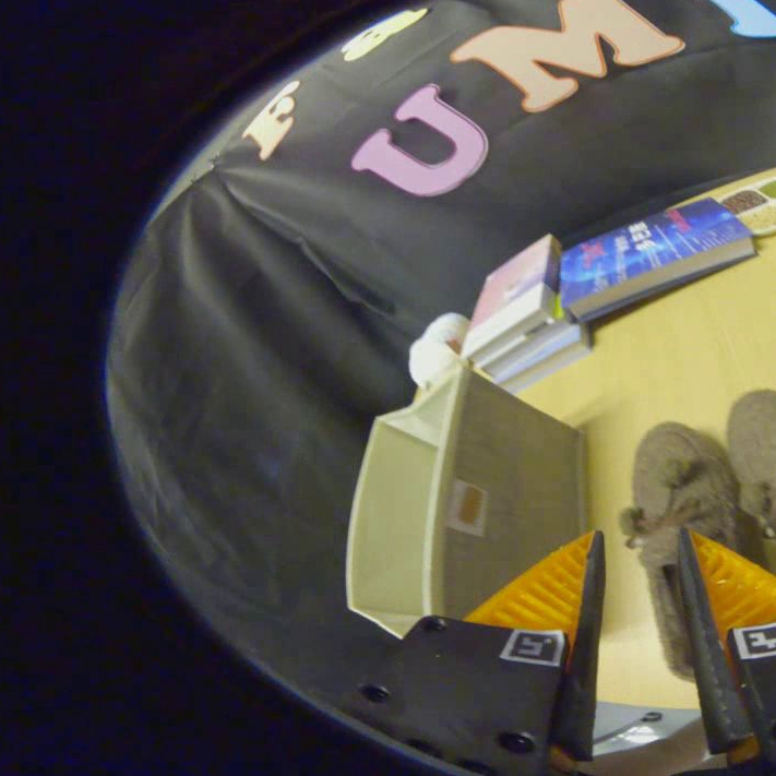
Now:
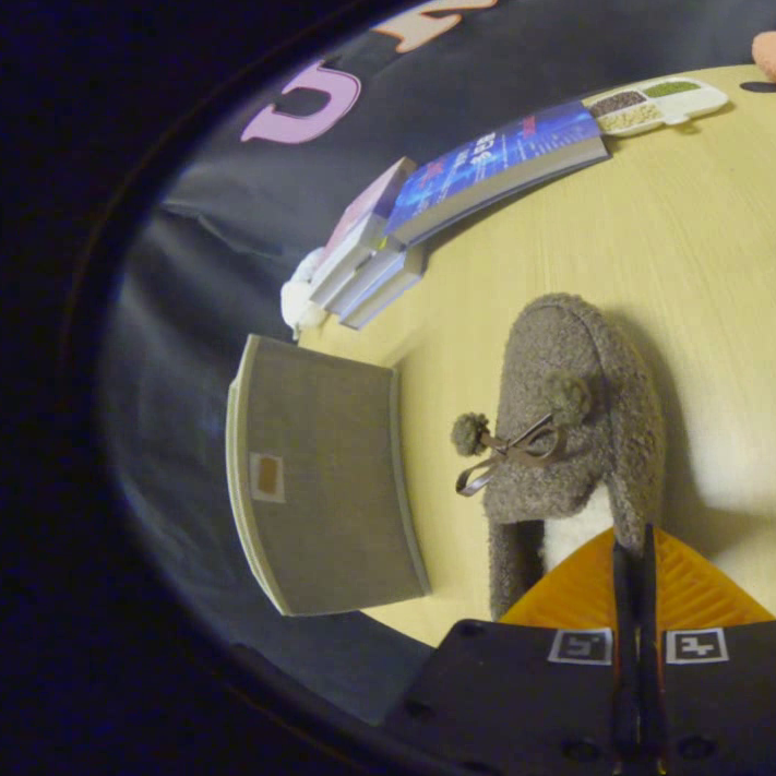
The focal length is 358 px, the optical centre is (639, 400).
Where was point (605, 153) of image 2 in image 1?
[753, 250]
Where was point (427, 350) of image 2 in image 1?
[616, 415]
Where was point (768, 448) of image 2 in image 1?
out of view
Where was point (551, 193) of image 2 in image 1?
[717, 285]
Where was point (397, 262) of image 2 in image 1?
[570, 333]
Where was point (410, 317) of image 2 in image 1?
[586, 384]
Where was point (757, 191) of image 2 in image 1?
out of view
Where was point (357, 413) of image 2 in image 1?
[549, 461]
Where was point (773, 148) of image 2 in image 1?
out of view
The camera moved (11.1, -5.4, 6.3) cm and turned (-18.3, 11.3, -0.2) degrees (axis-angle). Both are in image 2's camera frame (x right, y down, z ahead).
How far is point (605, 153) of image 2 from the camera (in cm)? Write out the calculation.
In image 1: (753, 250)
Lens distortion: too large to triangulate
Depth ≈ 28.0 cm
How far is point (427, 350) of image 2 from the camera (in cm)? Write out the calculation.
In image 1: (616, 415)
Lens distortion: too large to triangulate
Depth ≈ 32.4 cm
